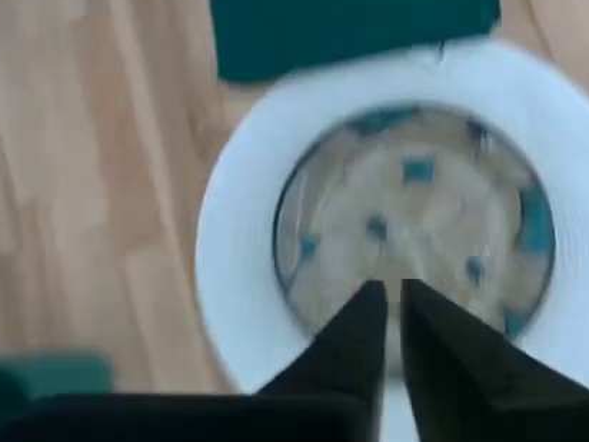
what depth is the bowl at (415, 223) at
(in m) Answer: 0.364
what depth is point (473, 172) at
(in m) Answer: 0.354
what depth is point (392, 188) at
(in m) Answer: 0.369
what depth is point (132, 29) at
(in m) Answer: 0.445
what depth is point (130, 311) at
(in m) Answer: 0.418
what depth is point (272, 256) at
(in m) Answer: 0.393
